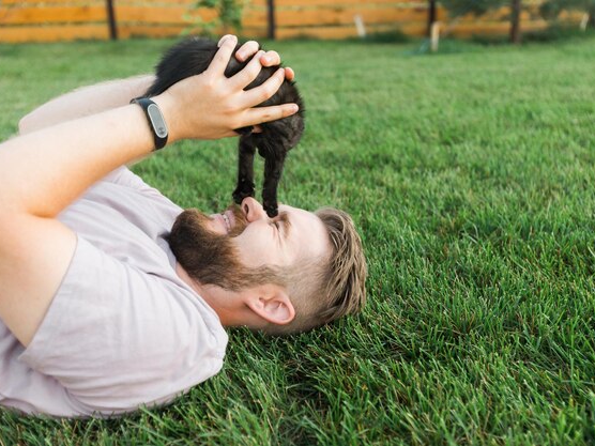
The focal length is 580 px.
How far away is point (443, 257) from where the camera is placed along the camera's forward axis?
7.29 feet

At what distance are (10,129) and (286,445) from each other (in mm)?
4211

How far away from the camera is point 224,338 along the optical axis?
154cm

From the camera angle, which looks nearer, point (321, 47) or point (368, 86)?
point (368, 86)

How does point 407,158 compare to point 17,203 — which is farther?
point 407,158

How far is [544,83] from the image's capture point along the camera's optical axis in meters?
6.22

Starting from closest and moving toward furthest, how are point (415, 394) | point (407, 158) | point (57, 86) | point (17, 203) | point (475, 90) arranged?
point (17, 203), point (415, 394), point (407, 158), point (475, 90), point (57, 86)

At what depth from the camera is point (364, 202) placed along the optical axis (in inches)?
112

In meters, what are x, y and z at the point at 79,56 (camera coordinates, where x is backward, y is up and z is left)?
(-11.09, 3.22, 4.20)

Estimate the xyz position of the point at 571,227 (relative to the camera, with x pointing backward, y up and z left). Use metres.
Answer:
(-2.36, -0.02, -1.12)

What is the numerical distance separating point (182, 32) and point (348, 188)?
1125cm

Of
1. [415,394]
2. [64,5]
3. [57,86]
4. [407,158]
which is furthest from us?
[64,5]

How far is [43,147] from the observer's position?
1301 mm

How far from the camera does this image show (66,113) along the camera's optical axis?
2041mm

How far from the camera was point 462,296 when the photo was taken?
190cm

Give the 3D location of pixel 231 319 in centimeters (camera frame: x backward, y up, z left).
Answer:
(-182, -30, 21)

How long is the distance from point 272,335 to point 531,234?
1173mm

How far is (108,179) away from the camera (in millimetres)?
2056

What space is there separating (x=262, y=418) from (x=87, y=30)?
14.2 meters

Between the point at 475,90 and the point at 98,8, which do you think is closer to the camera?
the point at 475,90

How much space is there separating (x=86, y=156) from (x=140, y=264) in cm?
34

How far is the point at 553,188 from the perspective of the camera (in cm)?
288

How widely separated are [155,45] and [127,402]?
493 inches
